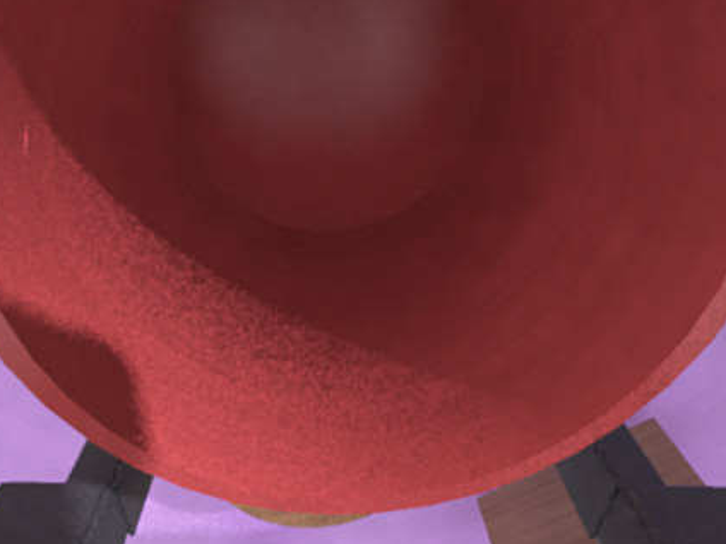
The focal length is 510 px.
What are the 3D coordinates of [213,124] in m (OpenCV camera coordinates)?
(-0.034, -0.033, 0.110)

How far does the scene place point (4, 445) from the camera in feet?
0.525

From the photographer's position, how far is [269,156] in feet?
0.379

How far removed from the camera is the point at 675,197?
0.056 meters

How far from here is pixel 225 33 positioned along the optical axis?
10.2 cm

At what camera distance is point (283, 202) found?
0.122 metres

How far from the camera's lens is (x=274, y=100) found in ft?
0.359

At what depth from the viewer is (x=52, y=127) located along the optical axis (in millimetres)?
53

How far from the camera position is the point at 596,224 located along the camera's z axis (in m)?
0.070
